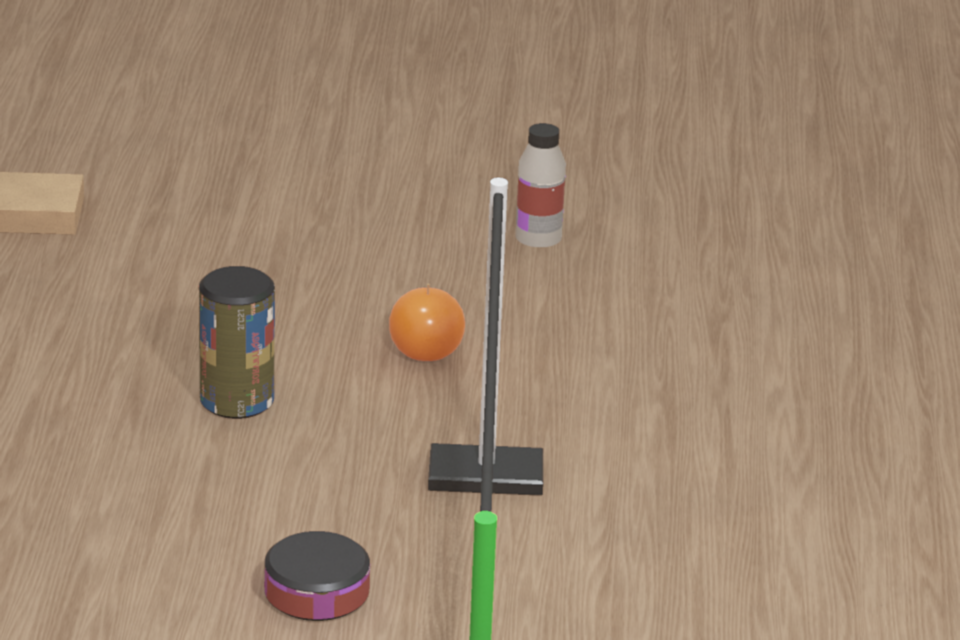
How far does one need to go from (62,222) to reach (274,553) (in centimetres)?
63.6

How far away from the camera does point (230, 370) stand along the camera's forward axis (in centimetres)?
274.5

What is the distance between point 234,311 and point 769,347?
52.1 centimetres

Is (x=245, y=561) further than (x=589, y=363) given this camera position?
No

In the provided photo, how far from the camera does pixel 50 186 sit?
3.087m

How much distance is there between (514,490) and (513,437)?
0.308 ft

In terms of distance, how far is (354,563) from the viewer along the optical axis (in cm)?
252.4

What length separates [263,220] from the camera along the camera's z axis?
309.7cm

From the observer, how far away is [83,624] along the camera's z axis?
2498mm

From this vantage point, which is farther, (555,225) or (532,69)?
(532,69)

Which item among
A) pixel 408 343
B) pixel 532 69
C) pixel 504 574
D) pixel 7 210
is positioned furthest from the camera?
pixel 532 69

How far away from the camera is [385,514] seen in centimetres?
265.1

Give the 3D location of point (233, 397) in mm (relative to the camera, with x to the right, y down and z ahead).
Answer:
(-216, 68, 2759)

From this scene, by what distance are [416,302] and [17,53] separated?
76.8 centimetres

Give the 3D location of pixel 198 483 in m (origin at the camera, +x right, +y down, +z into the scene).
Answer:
(-0.239, 0.139, 2.682)

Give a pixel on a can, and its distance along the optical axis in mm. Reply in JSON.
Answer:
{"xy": [317, 575], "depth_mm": 2508}

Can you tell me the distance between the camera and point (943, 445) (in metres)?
2.779

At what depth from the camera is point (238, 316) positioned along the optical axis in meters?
2.718
